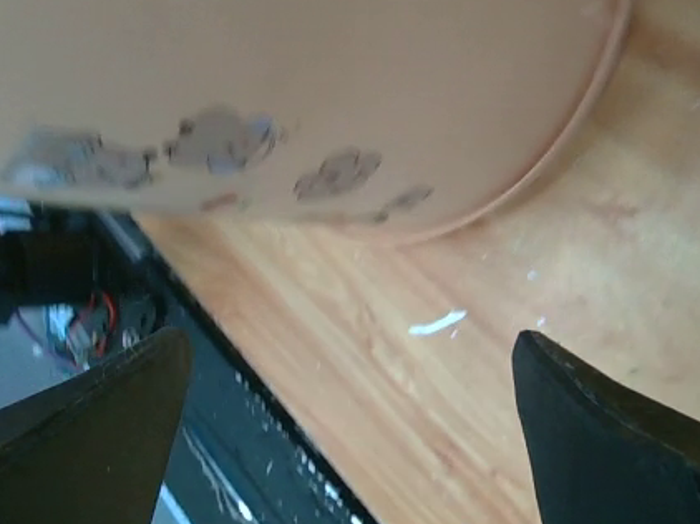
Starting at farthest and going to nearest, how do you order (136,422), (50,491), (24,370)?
1. (24,370)
2. (136,422)
3. (50,491)

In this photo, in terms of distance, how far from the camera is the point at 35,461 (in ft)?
0.282

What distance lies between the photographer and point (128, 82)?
14.7 cm

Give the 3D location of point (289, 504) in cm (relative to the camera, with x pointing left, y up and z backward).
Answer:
(3.6, -14.7, -39.1)

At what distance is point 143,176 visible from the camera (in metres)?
0.178

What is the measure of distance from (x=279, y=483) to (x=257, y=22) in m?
0.313

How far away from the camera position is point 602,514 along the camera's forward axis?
0.303 feet

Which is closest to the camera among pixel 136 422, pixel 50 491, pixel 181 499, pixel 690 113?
pixel 50 491

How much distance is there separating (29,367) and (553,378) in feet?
1.994

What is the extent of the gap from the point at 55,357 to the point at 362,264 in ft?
1.169

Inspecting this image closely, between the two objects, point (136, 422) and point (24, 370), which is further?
point (24, 370)

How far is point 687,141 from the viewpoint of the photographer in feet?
0.799

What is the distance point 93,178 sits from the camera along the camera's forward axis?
0.171m

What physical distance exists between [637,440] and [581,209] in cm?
20.4

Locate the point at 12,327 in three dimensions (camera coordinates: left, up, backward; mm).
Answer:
(328, -64, -637)

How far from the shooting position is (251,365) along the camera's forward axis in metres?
0.416

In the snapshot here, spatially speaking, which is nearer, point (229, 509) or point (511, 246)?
point (511, 246)

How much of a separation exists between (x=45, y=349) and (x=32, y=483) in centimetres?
55.3

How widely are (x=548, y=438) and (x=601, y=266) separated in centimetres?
16.3

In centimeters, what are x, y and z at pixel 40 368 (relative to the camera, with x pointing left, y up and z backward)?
(28.3, -9.8, -60.0)

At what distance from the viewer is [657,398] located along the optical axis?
0.252m

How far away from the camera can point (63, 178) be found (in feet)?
0.551

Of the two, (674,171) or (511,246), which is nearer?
(674,171)
